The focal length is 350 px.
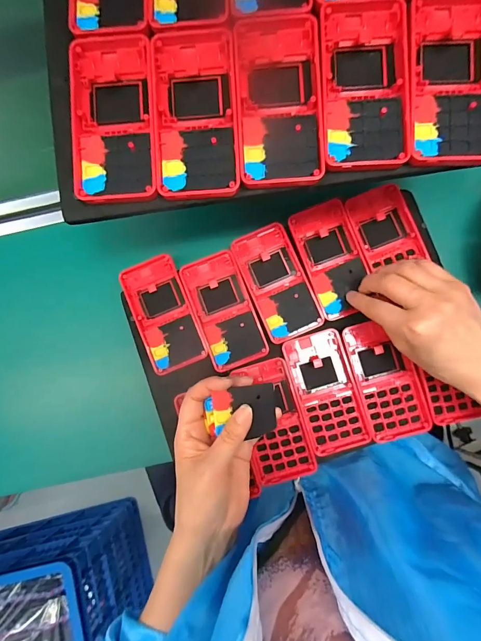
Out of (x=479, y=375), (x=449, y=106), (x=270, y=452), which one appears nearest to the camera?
(x=449, y=106)

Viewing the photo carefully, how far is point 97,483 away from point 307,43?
132.1cm

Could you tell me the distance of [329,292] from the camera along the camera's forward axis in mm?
369

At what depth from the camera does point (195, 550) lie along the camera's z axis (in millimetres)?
289

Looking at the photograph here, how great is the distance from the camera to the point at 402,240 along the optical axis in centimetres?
38.2

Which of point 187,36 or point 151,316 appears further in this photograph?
point 151,316

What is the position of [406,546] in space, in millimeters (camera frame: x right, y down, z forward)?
(126, 171, 263)

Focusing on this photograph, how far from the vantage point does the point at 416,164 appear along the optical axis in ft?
0.839

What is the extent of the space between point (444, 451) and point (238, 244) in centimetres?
40.8

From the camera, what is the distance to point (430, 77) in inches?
10.68

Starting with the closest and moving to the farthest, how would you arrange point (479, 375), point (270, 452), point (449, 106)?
point (449, 106) < point (479, 375) < point (270, 452)

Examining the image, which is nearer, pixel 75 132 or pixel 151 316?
pixel 75 132

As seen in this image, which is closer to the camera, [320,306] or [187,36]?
[187,36]

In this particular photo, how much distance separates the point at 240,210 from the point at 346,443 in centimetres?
58.5

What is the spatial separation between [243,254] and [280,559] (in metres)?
0.290

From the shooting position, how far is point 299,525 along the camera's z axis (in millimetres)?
317

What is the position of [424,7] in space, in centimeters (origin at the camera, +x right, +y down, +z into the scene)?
(13.6, -23.3, 25.8)

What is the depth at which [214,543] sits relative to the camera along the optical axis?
296mm

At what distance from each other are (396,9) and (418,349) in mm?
259

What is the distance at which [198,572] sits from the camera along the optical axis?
0.295 meters

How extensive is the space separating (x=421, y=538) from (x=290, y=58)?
1.284 feet

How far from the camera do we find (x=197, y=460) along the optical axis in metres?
0.296

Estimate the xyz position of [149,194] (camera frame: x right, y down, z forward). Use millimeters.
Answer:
(-68, -94, 260)
